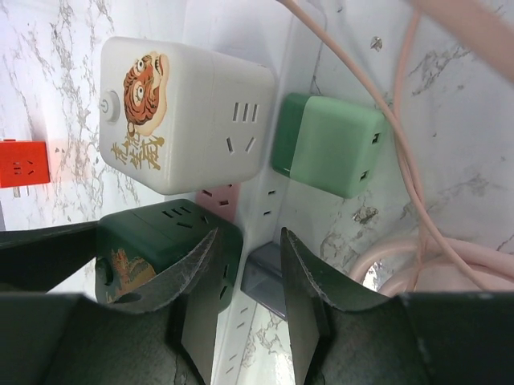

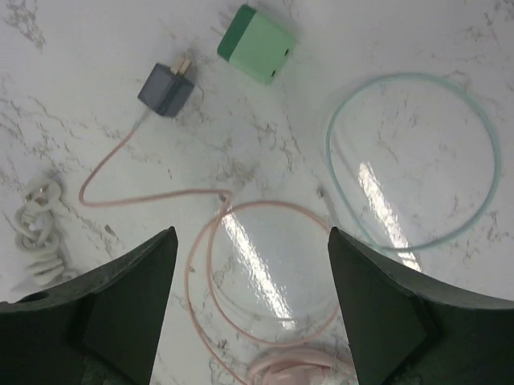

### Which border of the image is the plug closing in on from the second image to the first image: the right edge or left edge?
Right edge

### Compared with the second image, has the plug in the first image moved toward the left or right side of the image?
Right

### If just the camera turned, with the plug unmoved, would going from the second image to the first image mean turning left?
Yes

